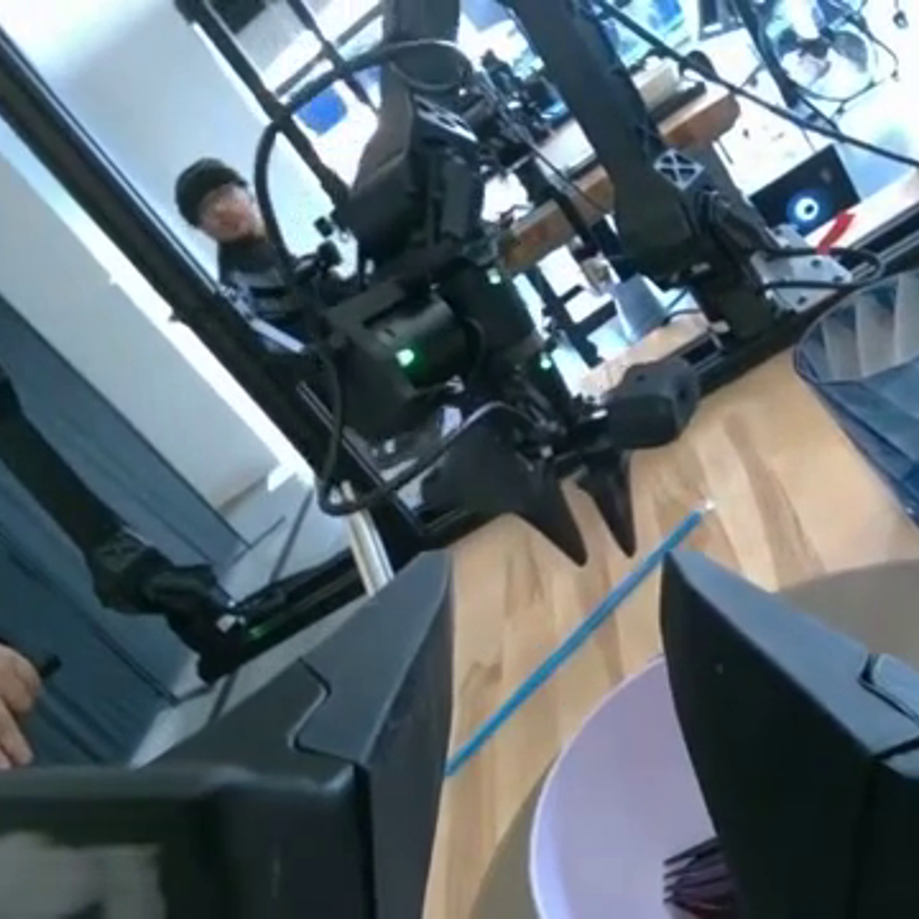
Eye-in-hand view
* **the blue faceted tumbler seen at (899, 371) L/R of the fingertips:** right
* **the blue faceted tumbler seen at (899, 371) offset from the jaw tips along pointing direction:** 26cm
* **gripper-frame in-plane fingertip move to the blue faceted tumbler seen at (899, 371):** 17cm to the right; 4cm down
